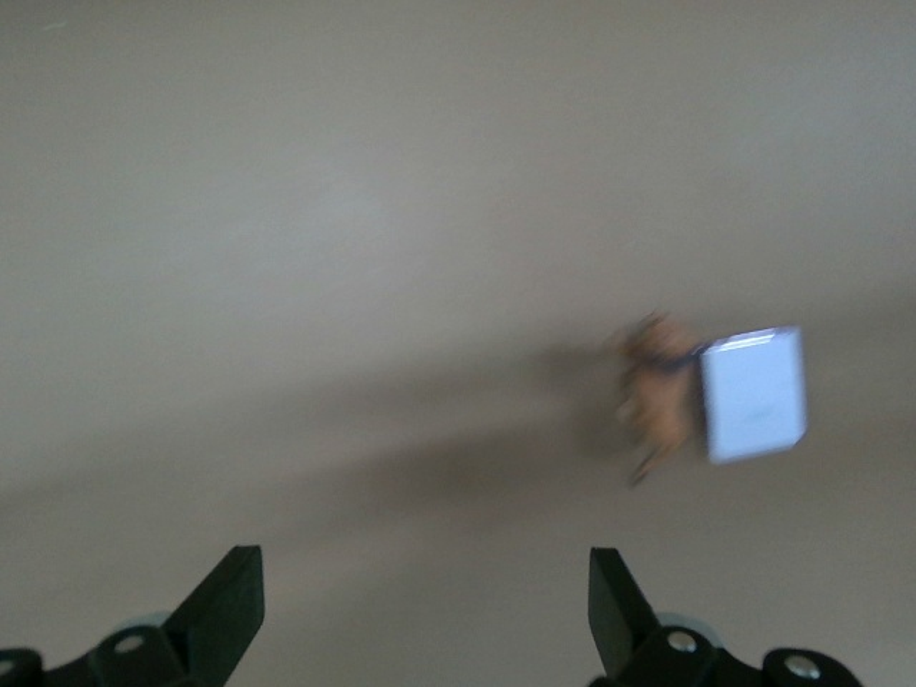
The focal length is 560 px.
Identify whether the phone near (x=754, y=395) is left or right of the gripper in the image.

right

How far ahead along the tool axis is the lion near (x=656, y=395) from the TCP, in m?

0.215m

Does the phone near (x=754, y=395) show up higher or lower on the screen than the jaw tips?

higher

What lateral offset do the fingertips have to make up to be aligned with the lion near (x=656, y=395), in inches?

right: 5.6in

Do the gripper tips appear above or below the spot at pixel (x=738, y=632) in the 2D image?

above

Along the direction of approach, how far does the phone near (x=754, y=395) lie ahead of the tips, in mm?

244mm

